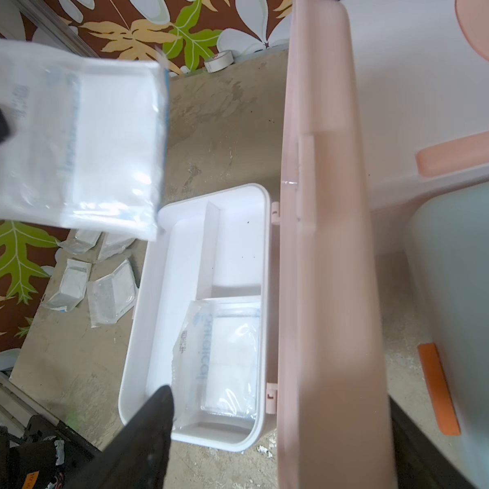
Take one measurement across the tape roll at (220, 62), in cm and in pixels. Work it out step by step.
Real span ≈ 6.3 cm
Edges: (206, 69), (231, 54)
Apparent span = sqrt((231 - 206)^2 + (69 - 54)^2) = 29 px
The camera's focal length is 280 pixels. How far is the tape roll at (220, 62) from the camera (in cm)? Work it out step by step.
Distance = focal length * real span / apparent span = 280 * 6.3 / 29 = 60.8 cm
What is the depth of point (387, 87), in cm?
21.8
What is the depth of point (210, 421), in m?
0.247
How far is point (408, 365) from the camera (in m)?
0.283
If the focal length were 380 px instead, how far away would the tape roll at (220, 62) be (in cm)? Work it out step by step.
Distance = focal length * real span / apparent span = 380 * 6.3 / 29 = 82.6 cm
